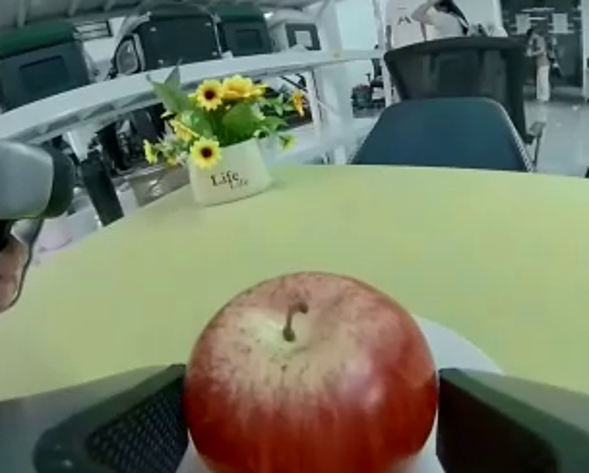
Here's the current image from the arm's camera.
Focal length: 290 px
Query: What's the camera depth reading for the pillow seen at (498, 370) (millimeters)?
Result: can't see any pillow
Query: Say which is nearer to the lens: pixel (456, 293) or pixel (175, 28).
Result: pixel (456, 293)
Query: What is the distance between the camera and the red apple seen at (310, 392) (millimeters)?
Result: 61 millimeters
